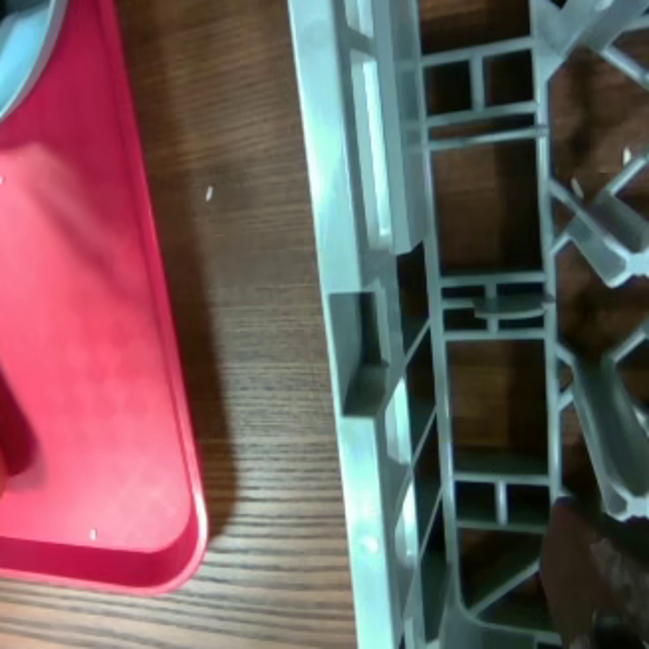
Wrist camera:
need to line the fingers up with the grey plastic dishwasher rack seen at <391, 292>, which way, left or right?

right

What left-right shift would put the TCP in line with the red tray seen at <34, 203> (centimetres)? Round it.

left 9cm

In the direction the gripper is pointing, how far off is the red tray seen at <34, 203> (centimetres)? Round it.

21cm

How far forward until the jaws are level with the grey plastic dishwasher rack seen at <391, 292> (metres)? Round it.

0.08m

